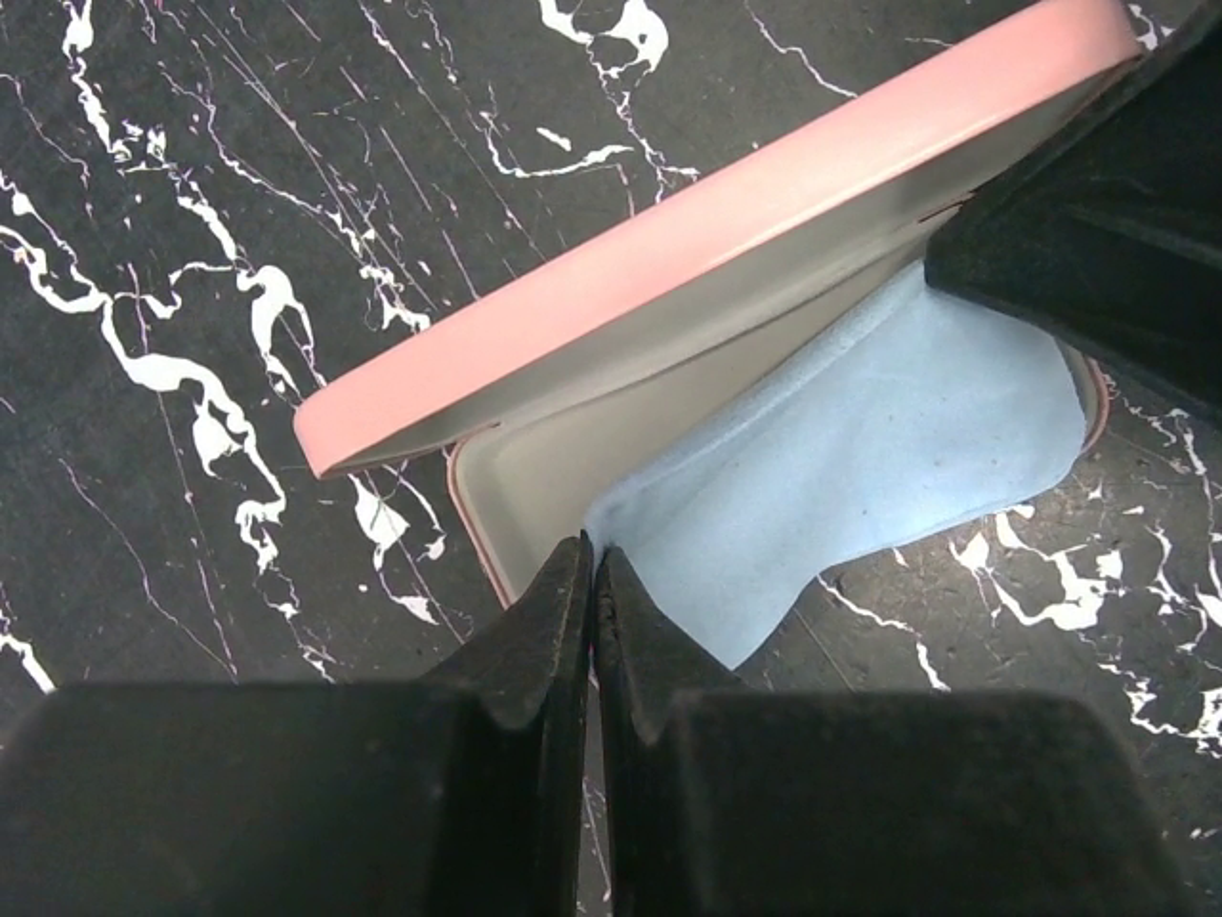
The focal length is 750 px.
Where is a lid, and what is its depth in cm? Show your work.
Position in the image: (566, 335)
Edges: (316, 473), (1132, 38)
Size in pixels = sqrt((1132 - 316)^2 + (473 - 38)^2) = 925 px
Real size ≈ 15.5 cm
Distance from the camera = focal length * real size / size in pixels = 750 * 15.5 / 925 = 12.6 cm
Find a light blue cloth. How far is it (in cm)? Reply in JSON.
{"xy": [927, 415], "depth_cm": 17.3}
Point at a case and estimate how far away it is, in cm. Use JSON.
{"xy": [783, 234], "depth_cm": 12.4}
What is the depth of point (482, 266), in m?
0.216
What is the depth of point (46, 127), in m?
0.234
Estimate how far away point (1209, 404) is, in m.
0.113
